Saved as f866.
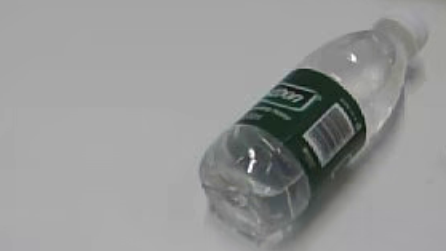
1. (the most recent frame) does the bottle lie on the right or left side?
right
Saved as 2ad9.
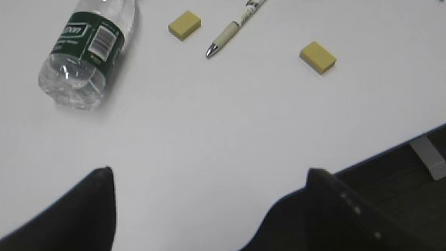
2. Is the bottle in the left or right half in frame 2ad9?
left
